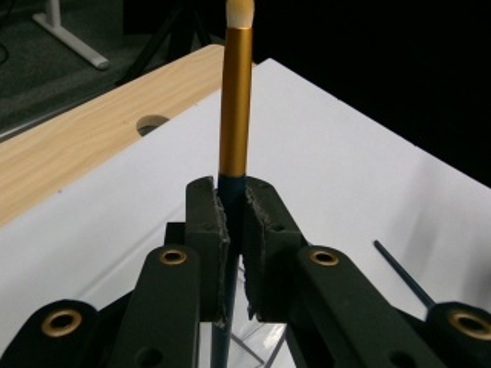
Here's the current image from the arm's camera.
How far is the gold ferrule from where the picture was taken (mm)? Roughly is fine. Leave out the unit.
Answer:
86
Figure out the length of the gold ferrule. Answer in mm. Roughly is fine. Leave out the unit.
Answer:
38
